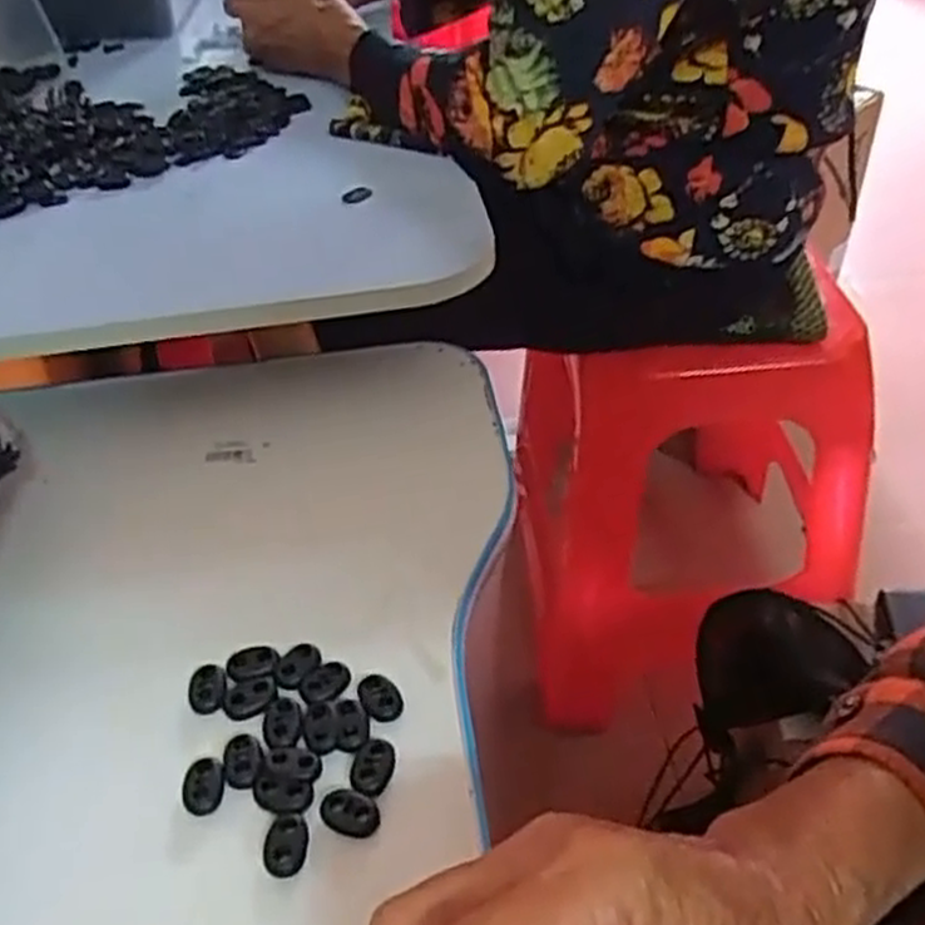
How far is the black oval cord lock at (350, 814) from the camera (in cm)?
34.3
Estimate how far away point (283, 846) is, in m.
0.334
